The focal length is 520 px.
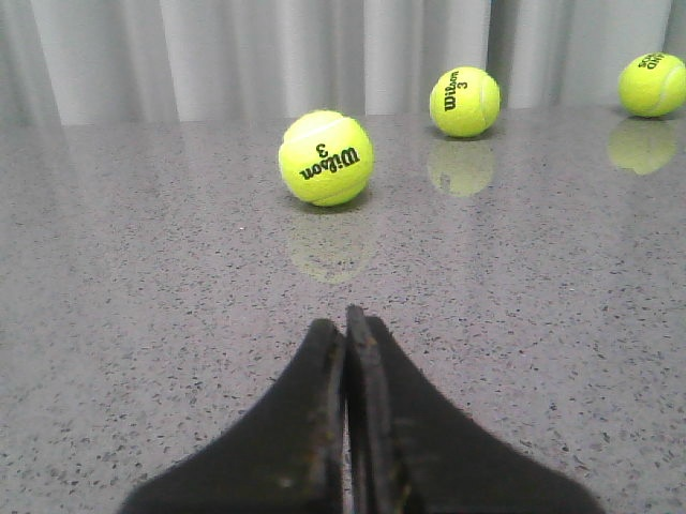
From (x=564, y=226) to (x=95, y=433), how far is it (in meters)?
0.288

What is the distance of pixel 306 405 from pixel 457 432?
0.023 m

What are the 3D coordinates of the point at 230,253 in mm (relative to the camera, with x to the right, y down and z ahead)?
(-71, 13, 330)

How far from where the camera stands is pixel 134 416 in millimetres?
208

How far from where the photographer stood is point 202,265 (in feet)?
1.040

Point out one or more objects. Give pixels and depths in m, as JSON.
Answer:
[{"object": "tennis ball", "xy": [327, 157], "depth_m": 0.356}]

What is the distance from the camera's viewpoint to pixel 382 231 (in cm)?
34.8

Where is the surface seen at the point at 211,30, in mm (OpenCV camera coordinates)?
(-154, -236, 615)

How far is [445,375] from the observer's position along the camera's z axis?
8.70 inches

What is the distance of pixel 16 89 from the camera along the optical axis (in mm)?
641

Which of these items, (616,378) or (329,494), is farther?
(616,378)

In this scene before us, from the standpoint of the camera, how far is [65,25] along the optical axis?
1.968 feet

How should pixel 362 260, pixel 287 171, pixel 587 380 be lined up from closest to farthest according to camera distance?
1. pixel 587 380
2. pixel 362 260
3. pixel 287 171

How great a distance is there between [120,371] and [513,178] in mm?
324

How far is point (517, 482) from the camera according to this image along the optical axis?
0.062 meters

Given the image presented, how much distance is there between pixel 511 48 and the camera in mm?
634

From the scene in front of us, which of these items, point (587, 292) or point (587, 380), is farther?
point (587, 292)
